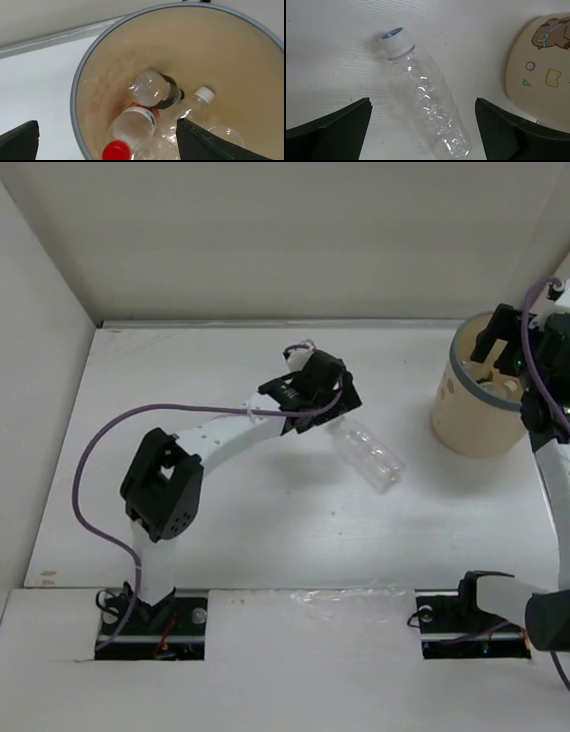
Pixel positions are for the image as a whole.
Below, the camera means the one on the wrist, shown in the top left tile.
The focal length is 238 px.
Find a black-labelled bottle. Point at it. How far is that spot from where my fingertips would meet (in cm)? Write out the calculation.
Where the fingertips would meet: at (107, 124), depth ≈ 14.9 cm
Black-labelled bottle: at (153, 89), depth ≈ 37.1 cm
Forward = object depth − fingertip depth = 37.1 − 14.9 = 22.2 cm
Right of the fingertips ≈ 6.5 cm
Down from the fingertips ≈ -2.6 cm
Total distance = √(forward² + right² + down²) = √(22.2² + 6.5² + (-2.6)²) = 23.3 cm
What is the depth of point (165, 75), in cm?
40.9
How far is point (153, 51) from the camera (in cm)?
35.9
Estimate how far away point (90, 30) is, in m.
0.623
